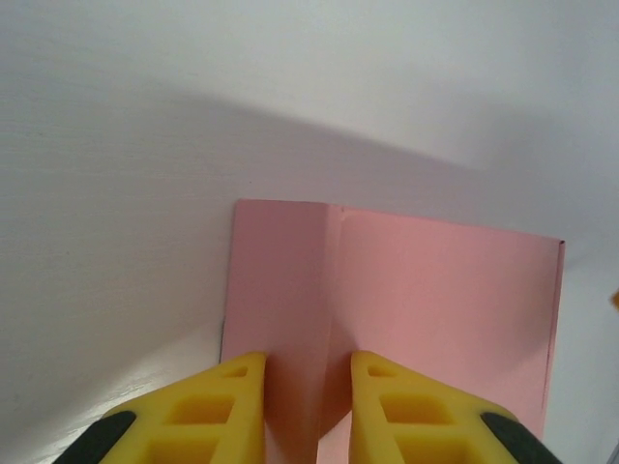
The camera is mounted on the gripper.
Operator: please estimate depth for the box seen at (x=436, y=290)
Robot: 120 mm
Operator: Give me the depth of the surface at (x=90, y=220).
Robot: 88 mm
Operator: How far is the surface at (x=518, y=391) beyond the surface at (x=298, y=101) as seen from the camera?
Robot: 35 mm
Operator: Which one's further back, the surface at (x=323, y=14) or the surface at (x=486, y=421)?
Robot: the surface at (x=323, y=14)
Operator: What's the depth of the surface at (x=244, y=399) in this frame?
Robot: 68 mm
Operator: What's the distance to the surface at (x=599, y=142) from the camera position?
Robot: 375 mm
